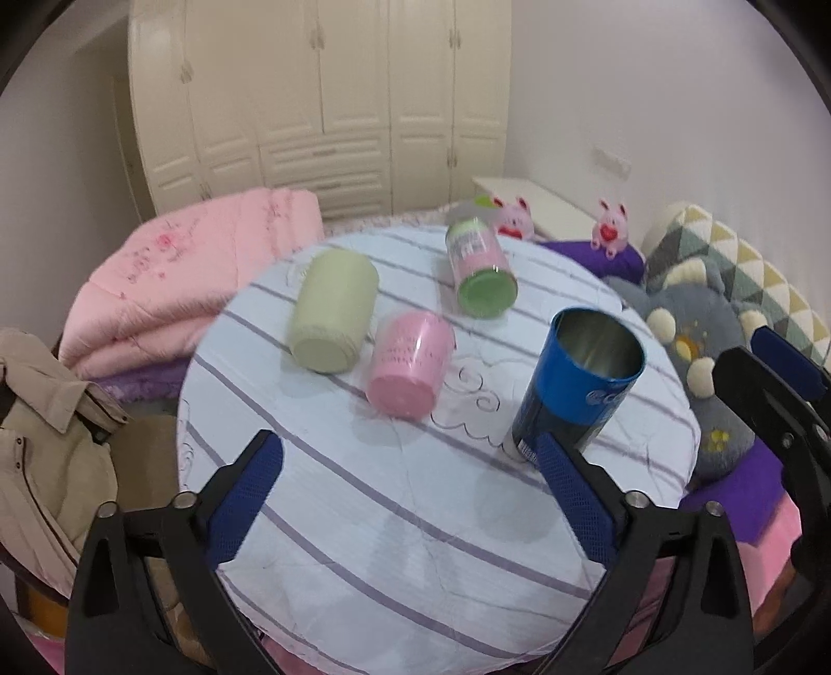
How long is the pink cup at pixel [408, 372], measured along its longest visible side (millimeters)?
89 millimeters.
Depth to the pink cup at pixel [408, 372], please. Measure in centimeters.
It's about 22.5 centimeters away.
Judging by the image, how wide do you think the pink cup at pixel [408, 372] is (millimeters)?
58 millimeters, roughly.
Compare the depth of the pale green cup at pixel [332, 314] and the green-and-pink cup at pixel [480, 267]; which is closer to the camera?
It looks like the pale green cup is nearer.
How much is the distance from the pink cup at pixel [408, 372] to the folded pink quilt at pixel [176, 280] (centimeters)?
They're about 81.0 centimeters apart.
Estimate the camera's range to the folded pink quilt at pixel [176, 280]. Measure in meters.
The camera is 0.695 meters from the folded pink quilt at pixel [176, 280].
